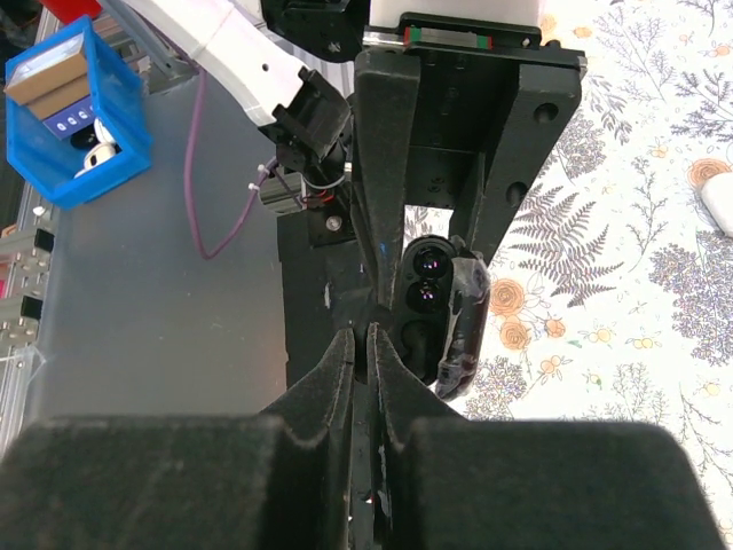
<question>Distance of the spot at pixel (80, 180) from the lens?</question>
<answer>about 635 mm</answer>
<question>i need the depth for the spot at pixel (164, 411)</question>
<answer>about 531 mm</answer>
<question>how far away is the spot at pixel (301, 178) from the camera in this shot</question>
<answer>about 573 mm</answer>
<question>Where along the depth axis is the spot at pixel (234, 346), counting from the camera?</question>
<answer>about 534 mm</answer>
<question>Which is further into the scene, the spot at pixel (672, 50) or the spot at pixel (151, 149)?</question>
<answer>the spot at pixel (151, 149)</answer>
